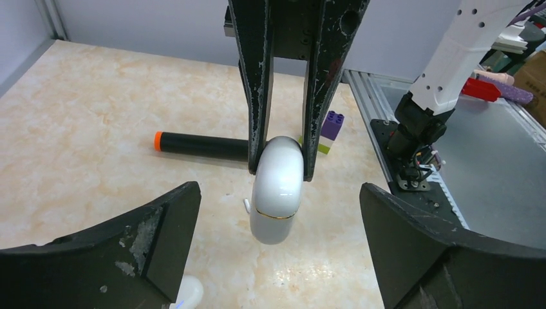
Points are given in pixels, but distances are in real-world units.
The spot at pixel <304, 190> and the spot at pixel <109, 199> sit about 11.9 in from each other.
Of the spot at pixel <417, 167> and the spot at pixel <137, 283>, the one farther from the camera is the spot at pixel <417, 167>.
The spot at pixel <250, 35> sits 4.7 in from the camera.
